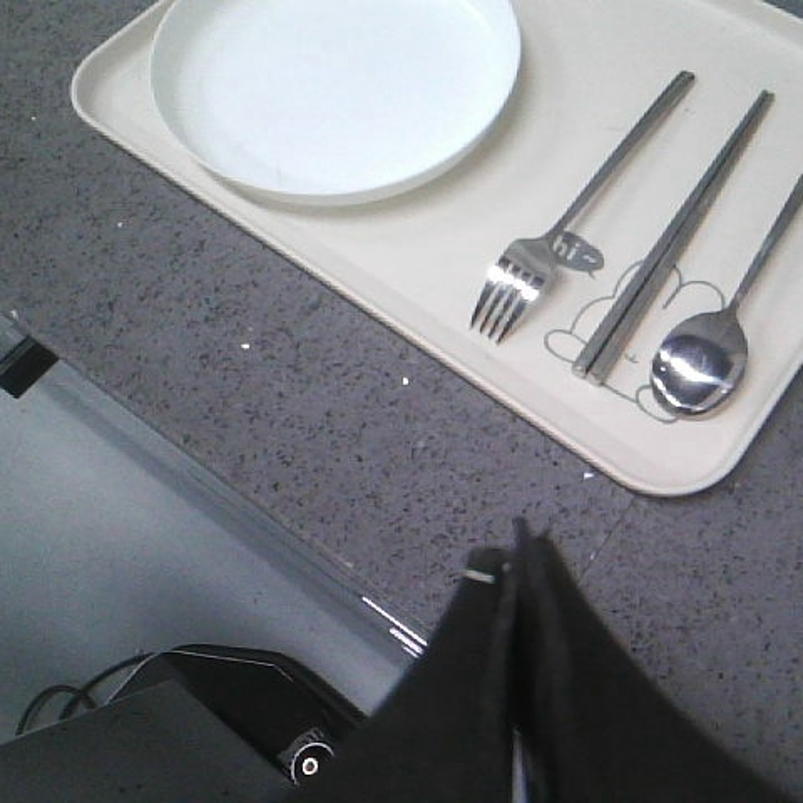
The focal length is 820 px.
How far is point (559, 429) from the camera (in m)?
0.340
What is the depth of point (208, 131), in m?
0.411
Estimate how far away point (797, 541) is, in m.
0.324
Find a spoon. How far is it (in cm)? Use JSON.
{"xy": [700, 363], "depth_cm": 35.4}
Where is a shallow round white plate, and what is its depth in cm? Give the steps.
Location: (313, 101)
Endpoints: (156, 102), (504, 102)
Size in the image = 504 - 156 = 348 px
Real size ~ 17.1 cm
Depth = focal length * real size / size in the image = 820 * 17.1 / 348 = 40.3 cm
